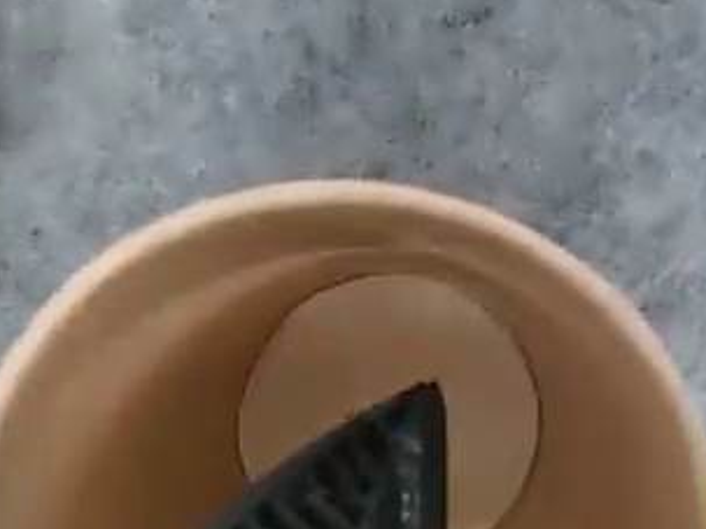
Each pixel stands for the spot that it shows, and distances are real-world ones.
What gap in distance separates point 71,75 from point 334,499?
0.333 feet

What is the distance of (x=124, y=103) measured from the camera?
18.3cm

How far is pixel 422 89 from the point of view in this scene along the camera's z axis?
0.179 m

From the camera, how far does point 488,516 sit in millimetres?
174

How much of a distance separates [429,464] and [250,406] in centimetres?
6.0

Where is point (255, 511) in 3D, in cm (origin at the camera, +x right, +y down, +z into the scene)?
(-0.9, 2.4, 10.6)

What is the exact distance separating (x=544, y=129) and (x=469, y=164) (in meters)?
0.014

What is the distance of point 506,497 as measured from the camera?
17.4 cm

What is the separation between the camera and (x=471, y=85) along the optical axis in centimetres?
17.8

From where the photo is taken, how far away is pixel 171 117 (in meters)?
0.182

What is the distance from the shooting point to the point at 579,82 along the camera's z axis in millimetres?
177

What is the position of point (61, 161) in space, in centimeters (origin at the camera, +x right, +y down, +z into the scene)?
(-4.8, -1.7, 18.4)

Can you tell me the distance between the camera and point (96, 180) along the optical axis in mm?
184

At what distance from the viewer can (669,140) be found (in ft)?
0.580

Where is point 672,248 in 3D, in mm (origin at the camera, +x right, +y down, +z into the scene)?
(55, -3, 179)

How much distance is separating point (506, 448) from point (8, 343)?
8.5 cm

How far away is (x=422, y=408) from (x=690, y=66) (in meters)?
0.087
